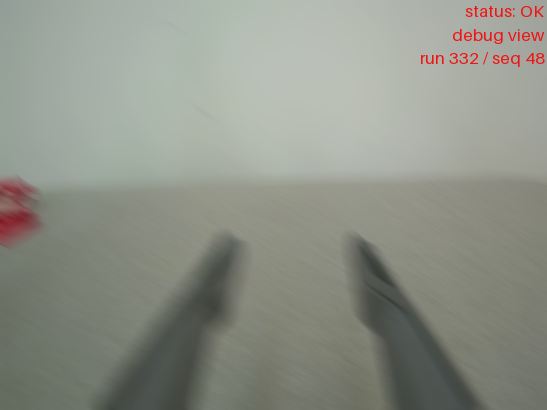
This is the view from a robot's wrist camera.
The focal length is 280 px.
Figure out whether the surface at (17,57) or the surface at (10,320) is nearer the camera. The surface at (10,320).
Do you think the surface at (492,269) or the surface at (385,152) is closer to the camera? The surface at (492,269).
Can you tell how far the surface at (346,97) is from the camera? 54.1 centimeters.
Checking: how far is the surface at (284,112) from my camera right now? 57.5 centimeters.
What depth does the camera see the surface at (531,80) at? 47.2 centimeters.
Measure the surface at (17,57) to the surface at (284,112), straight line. 57.8 centimeters.
